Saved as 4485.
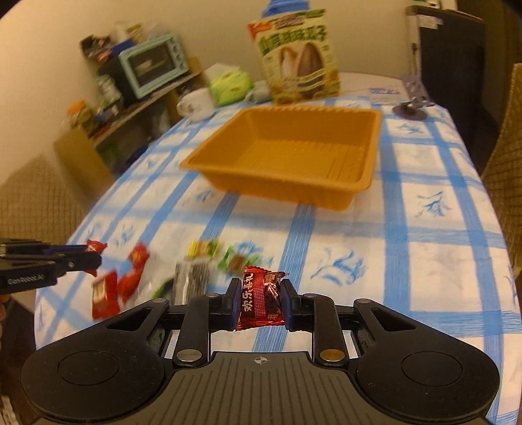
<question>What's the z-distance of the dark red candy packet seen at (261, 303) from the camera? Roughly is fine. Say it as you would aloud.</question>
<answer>Twelve centimetres.</answer>
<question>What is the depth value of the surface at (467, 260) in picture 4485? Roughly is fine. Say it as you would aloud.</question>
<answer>Twenty centimetres.</answer>
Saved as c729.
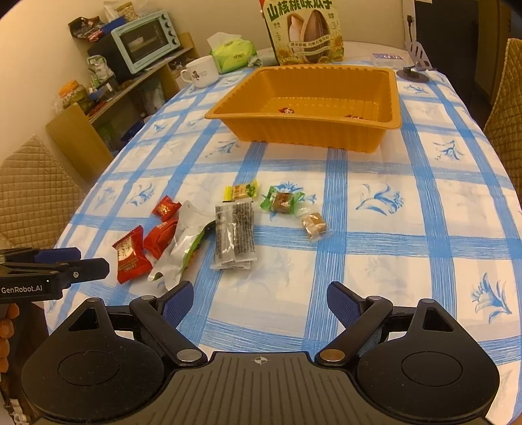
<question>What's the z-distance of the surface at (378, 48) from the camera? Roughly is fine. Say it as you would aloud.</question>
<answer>Sixty centimetres.</answer>
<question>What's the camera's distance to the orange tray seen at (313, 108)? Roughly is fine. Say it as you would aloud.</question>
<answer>Forty centimetres.</answer>
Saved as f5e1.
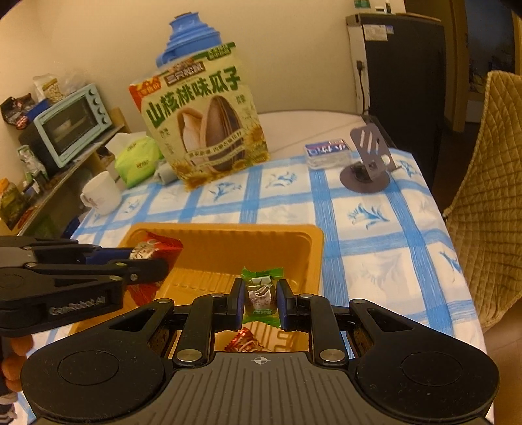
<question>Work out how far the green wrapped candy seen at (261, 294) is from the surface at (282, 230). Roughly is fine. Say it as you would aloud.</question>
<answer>Thirteen centimetres.</answer>
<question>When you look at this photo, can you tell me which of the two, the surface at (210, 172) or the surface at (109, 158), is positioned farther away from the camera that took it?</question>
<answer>The surface at (109, 158).</answer>
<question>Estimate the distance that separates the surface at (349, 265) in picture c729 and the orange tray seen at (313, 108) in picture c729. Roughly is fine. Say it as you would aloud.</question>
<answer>Thirty-one centimetres.</answer>
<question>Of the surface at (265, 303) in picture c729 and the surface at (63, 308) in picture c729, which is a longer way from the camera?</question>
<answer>The surface at (63, 308) in picture c729.</answer>
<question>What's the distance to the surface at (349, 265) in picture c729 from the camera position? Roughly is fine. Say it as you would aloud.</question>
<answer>Twenty-two centimetres.</answer>
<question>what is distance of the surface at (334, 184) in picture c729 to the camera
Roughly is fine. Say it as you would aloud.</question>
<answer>Twenty-eight centimetres.</answer>
